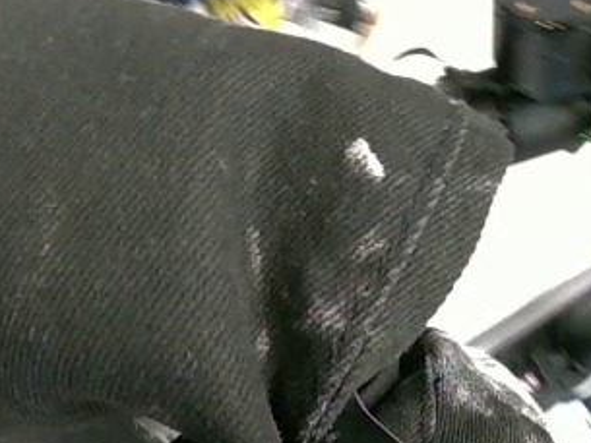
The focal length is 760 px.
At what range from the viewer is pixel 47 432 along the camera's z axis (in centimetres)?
10.4

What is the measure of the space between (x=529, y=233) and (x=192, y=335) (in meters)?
0.679

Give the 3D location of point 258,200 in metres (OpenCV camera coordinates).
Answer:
(-0.005, -0.003, 0.097)

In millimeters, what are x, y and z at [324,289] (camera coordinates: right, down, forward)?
(4, 8, 93)

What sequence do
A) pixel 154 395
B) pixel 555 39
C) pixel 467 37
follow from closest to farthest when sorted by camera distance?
pixel 154 395 → pixel 555 39 → pixel 467 37

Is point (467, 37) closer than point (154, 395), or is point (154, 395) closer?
point (154, 395)

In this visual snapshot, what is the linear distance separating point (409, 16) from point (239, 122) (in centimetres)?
69.0

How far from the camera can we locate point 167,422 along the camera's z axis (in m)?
0.089

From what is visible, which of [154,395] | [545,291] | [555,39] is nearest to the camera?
[154,395]

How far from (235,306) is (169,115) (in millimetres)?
28

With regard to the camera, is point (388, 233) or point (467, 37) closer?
point (388, 233)

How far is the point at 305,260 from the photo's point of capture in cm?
9.5

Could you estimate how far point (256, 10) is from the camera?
540 mm

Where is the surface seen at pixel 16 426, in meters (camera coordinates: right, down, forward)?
(-0.039, 0.028, 0.103)

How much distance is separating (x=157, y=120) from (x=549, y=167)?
2.375 ft

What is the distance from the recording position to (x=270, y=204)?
97mm

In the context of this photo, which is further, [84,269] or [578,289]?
[578,289]

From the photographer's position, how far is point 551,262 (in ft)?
2.368

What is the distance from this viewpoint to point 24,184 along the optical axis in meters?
0.098

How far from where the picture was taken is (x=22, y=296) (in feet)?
0.301

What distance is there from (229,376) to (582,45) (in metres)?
0.293

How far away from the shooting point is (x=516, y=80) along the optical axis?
1.160 ft
